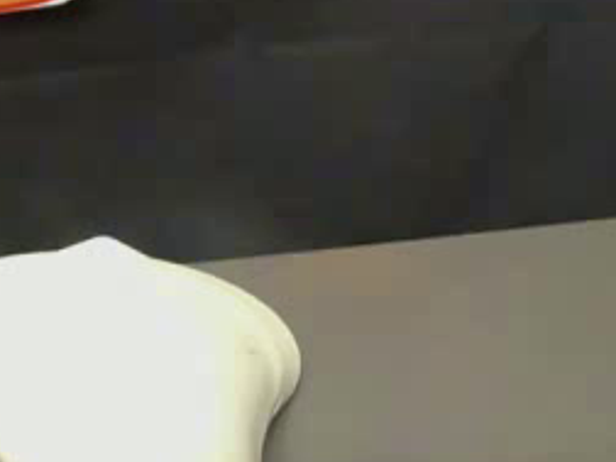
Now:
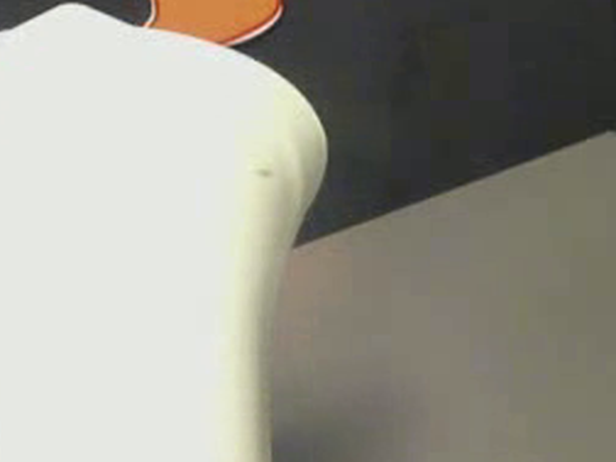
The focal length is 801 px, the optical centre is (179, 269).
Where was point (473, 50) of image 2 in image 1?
[604, 48]
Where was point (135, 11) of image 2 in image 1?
out of view
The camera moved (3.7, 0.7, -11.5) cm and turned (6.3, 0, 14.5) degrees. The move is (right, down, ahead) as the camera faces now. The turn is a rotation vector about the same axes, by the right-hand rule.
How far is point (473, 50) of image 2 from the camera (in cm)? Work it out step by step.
Same point in image 1: (604, 48)
Lens distortion: too large to triangulate
Estimated depth ~ 96.4 cm
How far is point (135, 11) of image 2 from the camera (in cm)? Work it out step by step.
Same point in image 1: out of view, so can't triangulate
Estimated depth ~ 83.6 cm
